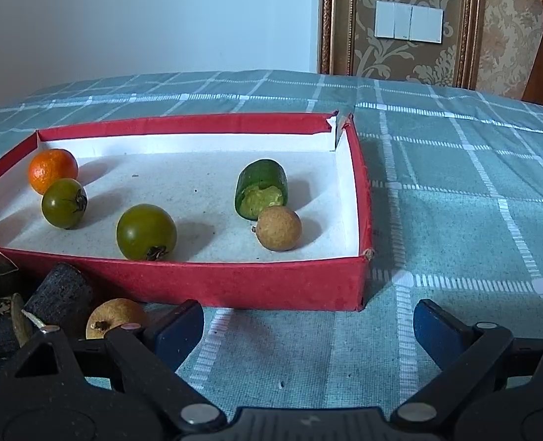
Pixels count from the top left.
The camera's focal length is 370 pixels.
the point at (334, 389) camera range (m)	0.14
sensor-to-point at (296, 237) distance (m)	0.20
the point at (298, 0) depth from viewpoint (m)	0.78
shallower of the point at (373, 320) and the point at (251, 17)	point at (373, 320)
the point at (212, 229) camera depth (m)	0.23
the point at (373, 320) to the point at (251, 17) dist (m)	0.84
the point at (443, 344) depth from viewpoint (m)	0.10
